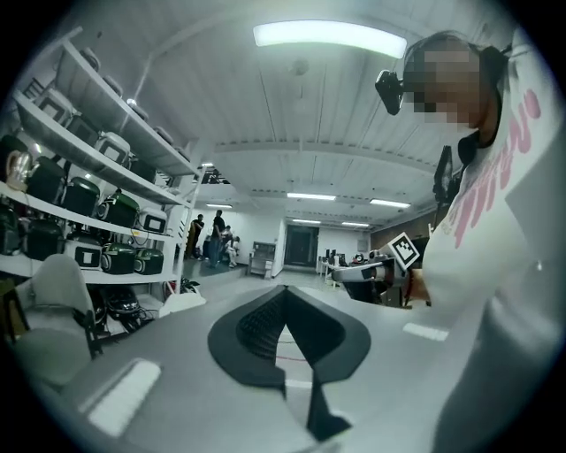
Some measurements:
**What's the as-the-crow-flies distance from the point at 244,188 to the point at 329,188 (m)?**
2.496 m

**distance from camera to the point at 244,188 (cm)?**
391.8 cm

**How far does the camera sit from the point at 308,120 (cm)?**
167.1 cm

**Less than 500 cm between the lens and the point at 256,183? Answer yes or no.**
yes

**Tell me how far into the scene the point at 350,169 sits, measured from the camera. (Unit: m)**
2.597 m

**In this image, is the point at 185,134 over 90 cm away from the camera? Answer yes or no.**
yes

